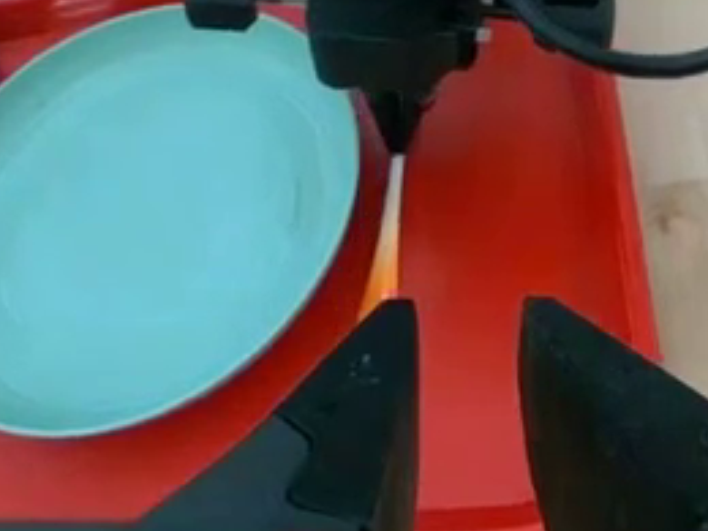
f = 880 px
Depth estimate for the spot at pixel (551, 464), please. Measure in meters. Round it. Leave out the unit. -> 0.09
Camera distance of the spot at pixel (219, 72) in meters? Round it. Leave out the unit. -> 0.49
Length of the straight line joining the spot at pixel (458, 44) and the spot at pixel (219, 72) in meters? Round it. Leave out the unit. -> 0.21
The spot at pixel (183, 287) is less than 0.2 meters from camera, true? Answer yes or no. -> no
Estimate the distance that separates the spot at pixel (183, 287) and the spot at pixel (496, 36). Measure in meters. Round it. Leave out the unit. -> 0.21
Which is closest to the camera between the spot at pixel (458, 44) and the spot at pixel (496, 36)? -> spot at pixel (458, 44)
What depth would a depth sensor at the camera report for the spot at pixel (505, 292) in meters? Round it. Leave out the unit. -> 0.40
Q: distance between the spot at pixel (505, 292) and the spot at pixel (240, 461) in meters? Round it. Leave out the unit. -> 0.34
